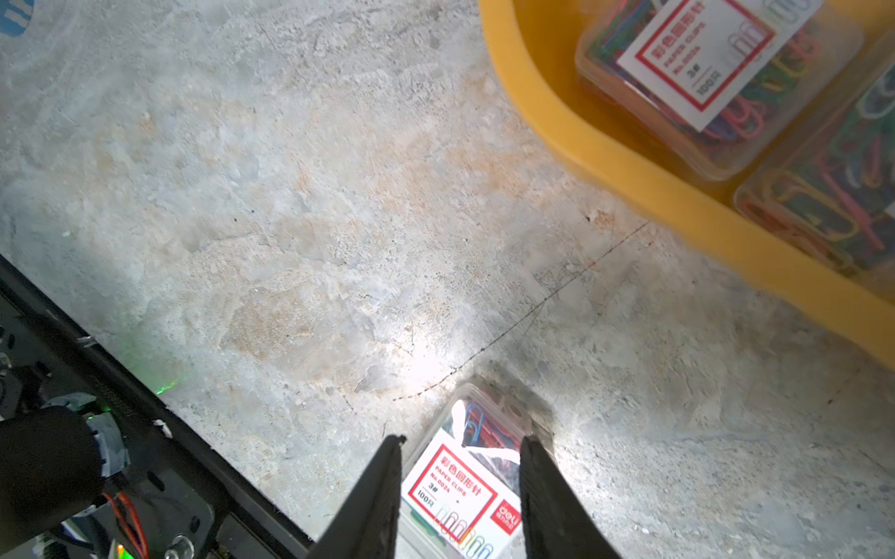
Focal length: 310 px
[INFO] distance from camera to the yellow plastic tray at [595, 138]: 7.5 centimetres
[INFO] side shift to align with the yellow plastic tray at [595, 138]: 3.3 centimetres to the right
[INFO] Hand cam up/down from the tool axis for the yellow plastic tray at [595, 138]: up
